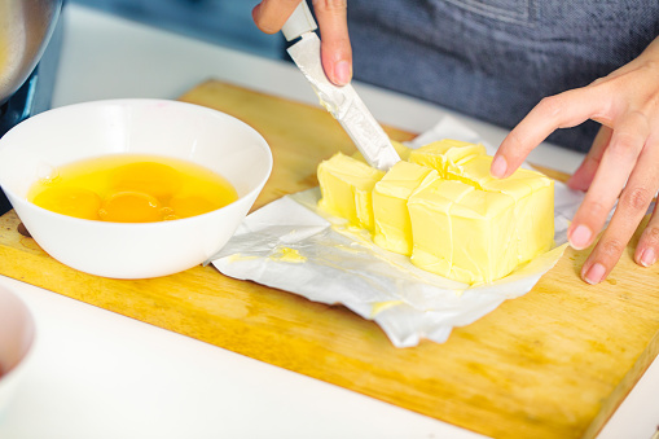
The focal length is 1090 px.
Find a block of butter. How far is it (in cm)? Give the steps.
Pixel: (446, 210)
Endpoints: (321, 184), (552, 231)
Size in pixels = sqrt((552 - 321)^2 + (231 - 184)^2) = 236 px
Real size ≈ 12.6 cm
Distance from the camera = focal length * real size / size in pixels = 1090 * 12.6 / 236 = 58.2 cm
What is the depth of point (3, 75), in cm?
53.9
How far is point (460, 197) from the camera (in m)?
0.568
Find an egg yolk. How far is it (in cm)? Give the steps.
Pixel: (146, 179)
Endpoints: (111, 176), (181, 181)
Size in pixels = sqrt((181 - 111)^2 + (181 - 176)^2) = 70 px
Real size ≈ 3.8 cm
Distance from the camera = focal length * real size / size in pixels = 1090 * 3.8 / 70 = 59.2 cm
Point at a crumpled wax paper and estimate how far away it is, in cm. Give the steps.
Pixel: (370, 267)
Endpoints: (212, 257), (544, 272)
Size in pixels = sqrt((544 - 212)^2 + (272 - 257)^2) = 332 px
Real size ≈ 17.4 cm
Distance from the camera = focal length * real size / size in pixels = 1090 * 17.4 / 332 = 57.1 cm
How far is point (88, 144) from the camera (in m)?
0.599
